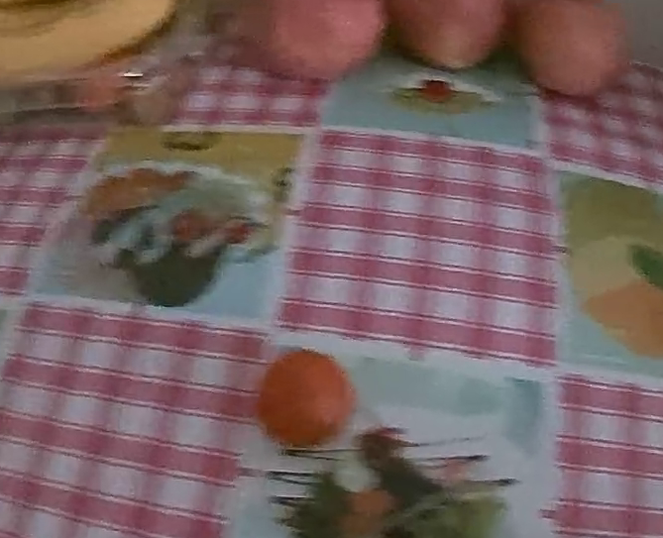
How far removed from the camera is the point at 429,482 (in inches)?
8.59

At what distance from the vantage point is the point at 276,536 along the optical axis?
207 millimetres

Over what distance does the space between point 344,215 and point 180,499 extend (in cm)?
14.8

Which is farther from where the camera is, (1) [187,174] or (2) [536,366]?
(1) [187,174]

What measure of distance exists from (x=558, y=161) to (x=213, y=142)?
184 millimetres

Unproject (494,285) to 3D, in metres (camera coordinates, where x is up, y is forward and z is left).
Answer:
(-0.006, 0.264, -0.072)

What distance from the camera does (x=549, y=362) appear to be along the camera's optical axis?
9.65 inches

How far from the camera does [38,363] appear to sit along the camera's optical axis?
247mm

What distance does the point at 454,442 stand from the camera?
227mm

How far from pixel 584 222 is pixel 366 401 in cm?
14.4

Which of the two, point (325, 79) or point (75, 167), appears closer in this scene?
point (75, 167)

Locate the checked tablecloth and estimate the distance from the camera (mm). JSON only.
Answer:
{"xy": [416, 226], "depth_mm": 283}

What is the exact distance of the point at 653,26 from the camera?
1.160 feet

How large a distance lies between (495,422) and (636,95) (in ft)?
0.82

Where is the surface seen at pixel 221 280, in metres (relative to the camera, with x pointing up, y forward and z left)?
(-0.005, 0.268, 0.049)

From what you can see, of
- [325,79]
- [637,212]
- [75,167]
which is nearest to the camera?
[637,212]

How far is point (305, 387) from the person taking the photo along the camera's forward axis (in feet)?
0.69

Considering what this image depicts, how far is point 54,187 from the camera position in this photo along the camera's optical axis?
30.4 cm
